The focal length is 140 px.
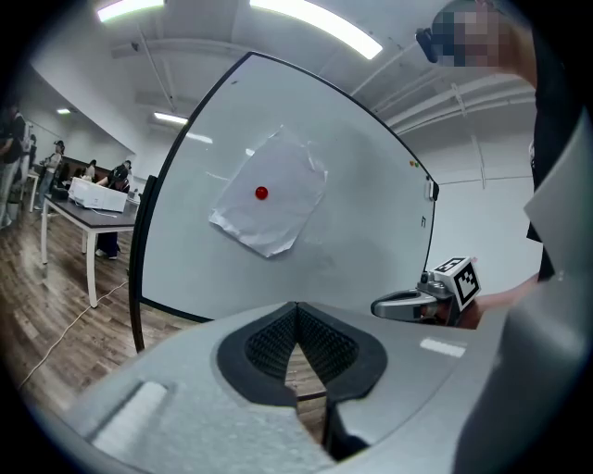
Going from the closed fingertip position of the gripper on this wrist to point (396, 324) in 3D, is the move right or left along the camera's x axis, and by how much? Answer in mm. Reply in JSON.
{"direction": "right", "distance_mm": 44}

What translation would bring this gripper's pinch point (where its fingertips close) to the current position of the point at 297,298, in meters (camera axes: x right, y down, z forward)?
(-0.004, 0.131, 0.273)

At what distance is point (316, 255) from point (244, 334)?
34.7 cm

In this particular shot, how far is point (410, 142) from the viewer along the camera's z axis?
141.2cm

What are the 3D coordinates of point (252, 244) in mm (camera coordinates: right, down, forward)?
(-103, 23, 317)

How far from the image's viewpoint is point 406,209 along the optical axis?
1.736 feet

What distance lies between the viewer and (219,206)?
30.1 centimetres

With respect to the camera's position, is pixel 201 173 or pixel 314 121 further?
pixel 314 121

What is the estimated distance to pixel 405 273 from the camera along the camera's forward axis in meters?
0.553

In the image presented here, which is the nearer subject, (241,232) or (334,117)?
(241,232)

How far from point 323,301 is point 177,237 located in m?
0.444

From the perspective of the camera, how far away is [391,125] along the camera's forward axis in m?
1.257

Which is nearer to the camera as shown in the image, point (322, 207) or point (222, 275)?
point (222, 275)

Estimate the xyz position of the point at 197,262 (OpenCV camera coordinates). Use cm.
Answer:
(-23.9, 6.7, 29.6)

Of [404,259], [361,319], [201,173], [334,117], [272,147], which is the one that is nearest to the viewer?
[361,319]

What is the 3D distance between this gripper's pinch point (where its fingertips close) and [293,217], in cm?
27.0

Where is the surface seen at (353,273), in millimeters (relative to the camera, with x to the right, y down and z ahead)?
(192, 130, 442)

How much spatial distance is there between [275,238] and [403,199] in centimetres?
57.7

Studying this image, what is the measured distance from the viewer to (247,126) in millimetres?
310

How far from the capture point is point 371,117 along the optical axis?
17.61 inches

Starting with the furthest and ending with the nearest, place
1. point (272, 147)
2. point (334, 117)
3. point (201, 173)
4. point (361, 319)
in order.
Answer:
1. point (334, 117)
2. point (272, 147)
3. point (201, 173)
4. point (361, 319)

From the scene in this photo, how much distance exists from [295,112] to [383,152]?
1.248 feet

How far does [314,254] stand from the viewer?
39.1 centimetres

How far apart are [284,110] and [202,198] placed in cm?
34.8

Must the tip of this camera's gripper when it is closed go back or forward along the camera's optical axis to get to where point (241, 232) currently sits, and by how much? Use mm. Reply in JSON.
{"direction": "forward", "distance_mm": 202}

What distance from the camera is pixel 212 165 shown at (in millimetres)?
293

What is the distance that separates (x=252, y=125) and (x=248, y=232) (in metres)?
0.294
